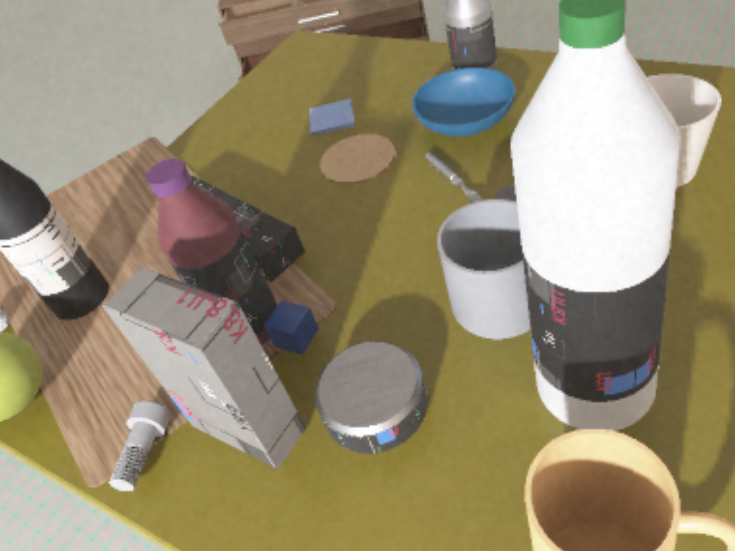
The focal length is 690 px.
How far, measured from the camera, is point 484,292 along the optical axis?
1.759 ft

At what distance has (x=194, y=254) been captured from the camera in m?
0.540

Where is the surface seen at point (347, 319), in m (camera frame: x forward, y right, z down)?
(0.629, -0.018, 0.040)

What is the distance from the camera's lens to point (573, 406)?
489 mm

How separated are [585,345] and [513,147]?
0.140 metres

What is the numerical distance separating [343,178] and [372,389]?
30.7 cm

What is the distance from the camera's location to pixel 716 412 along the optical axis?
0.490 meters

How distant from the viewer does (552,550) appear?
1.132 ft

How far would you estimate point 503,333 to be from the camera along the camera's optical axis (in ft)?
1.872

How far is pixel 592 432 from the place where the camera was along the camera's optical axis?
380 mm

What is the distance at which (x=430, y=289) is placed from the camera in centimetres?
63.1

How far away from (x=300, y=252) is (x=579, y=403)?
0.322m

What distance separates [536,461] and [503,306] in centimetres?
18.6

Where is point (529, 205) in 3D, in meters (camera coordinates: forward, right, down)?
(0.376, 0.089, -0.039)

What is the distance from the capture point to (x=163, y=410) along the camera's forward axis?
578 mm

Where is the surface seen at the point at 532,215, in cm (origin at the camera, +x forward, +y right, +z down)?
(37.7, 9.2, -3.3)

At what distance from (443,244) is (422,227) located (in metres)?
0.123
